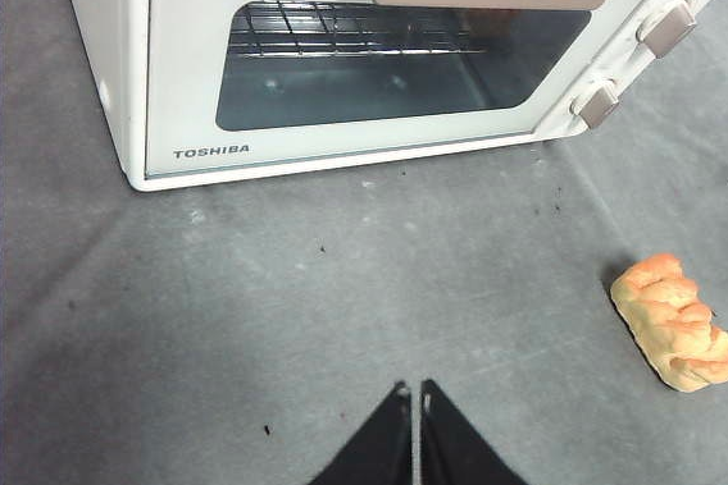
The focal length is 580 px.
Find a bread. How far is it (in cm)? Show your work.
Position in the image: (691, 355)
Edge pixels: (634, 265), (711, 383)
Size in pixels = √((711 - 634)² + (383 - 265)²) = 141 px
Physical size ≈ 10.2 cm
Distance from the camera = focal length · physical size / size in pixels = 580 · 10.2 / 141 = 42.0 cm
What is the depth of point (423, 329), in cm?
38.8
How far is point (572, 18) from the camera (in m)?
0.383
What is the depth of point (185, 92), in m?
0.273
